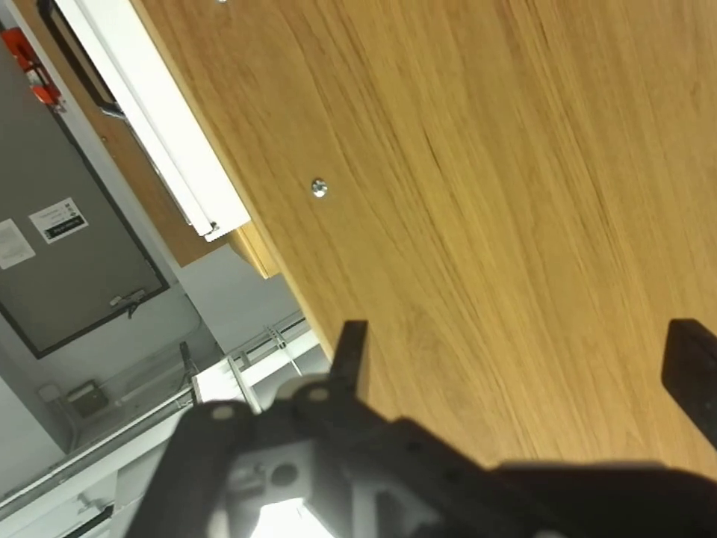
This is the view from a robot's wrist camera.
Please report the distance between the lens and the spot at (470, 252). ~0.321 metres
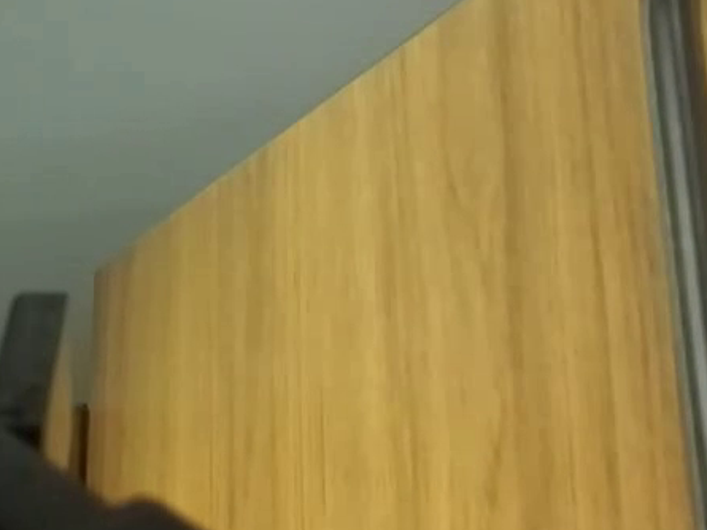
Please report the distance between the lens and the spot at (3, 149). ~1.082 metres
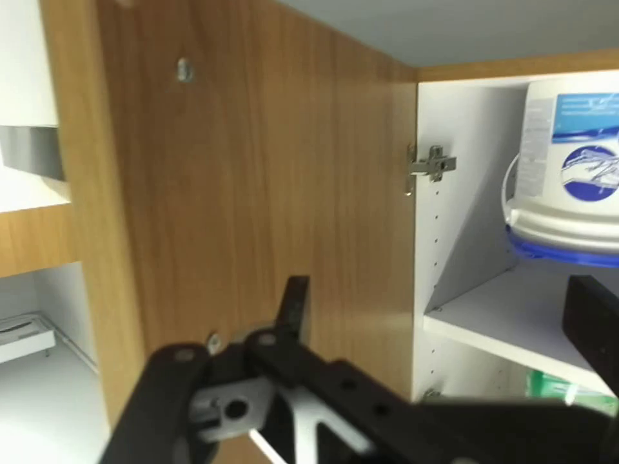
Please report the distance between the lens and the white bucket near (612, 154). ~0.441 metres
